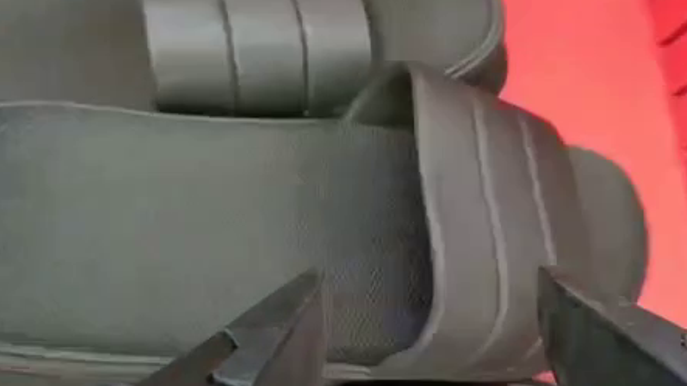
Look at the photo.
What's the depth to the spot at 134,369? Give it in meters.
Approximately 0.130 m
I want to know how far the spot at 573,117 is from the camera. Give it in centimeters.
Approximately 24.8 cm
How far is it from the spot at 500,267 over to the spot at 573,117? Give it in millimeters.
Approximately 153 mm
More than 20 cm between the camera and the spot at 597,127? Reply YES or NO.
YES
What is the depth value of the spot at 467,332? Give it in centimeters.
Approximately 12.6 cm
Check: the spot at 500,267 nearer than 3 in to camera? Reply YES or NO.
NO
